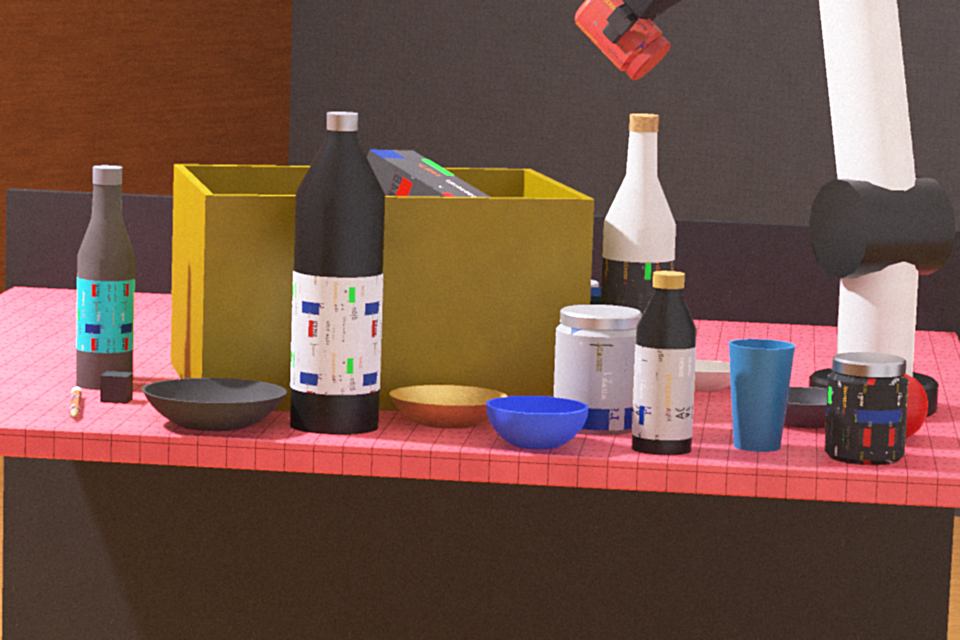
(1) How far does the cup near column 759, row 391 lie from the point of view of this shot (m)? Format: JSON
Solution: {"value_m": 2.93}
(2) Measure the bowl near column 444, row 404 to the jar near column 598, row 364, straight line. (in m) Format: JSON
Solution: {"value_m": 0.18}
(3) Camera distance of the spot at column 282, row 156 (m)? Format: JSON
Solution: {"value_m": 7.75}
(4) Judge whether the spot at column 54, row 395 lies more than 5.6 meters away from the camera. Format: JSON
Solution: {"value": false}
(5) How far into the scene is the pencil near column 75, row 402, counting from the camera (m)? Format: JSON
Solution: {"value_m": 3.03}
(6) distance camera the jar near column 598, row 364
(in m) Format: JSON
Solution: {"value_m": 2.99}
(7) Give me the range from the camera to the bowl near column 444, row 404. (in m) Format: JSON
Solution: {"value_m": 3.08}
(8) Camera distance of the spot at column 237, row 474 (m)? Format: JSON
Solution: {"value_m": 3.89}
